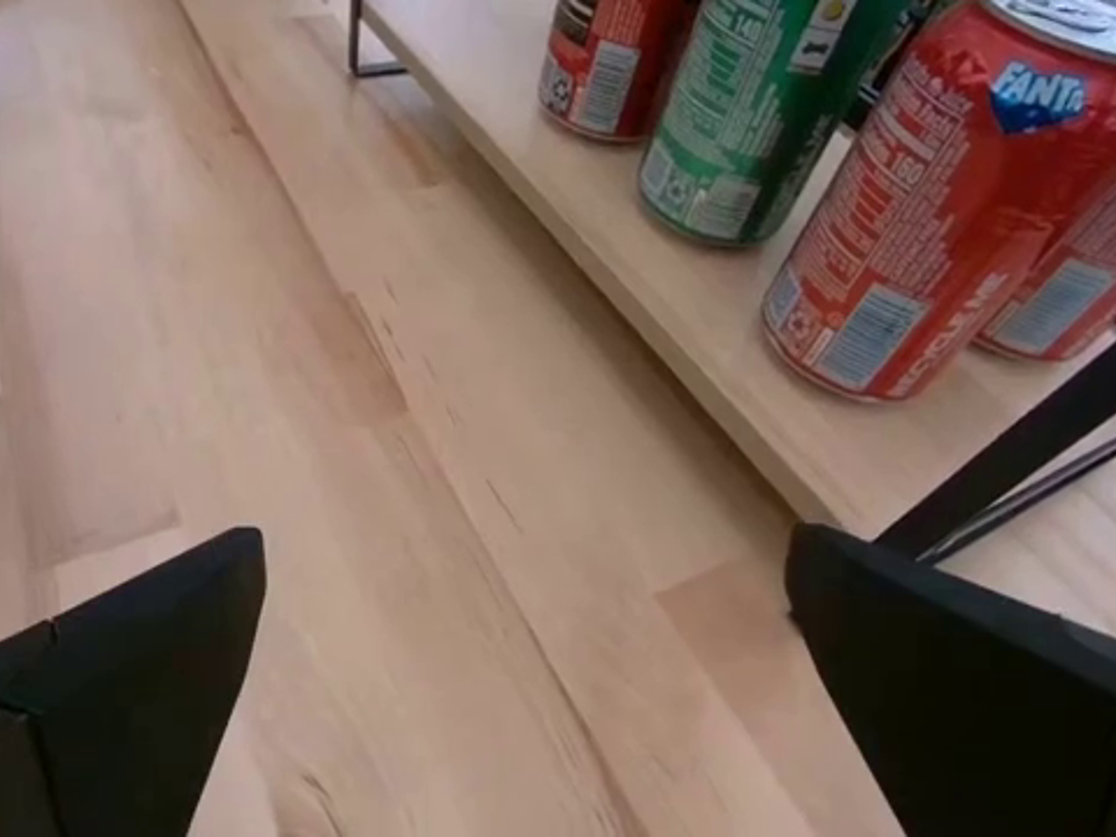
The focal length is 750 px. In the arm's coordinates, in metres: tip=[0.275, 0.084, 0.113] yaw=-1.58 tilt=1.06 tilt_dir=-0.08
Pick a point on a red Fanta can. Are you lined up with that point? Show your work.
Red Fanta can: at (935, 210)
Going straight down, the gripper lands at: (448, 790)
Gap right in the image ~ 0.123 m
Gap up in the image ~ 0.123 m
Image right, in the arm's axes = (cos(yaw), sin(yaw)) = (cos(-1.58), sin(-1.58)) = (-0.009, -1.000)
Image up, in the arm's axes = (-sin(yaw), cos(yaw)) = (1.000, -0.009)
Move = gap right * image right + gap up * image up = 0.123 * (-0.009, -1.000) + 0.123 * (1.000, -0.009) = (0.122, -0.124) m
New position = tip + move = (0.275, 0.084) + (0.122, -0.124) = (0.397, -0.040) m
Length of the move = sqrt(0.122**2 + (-0.124)**2) = 0.174 m
Lined up (within 0.02 m)? 0.174 >= 0.02, so no
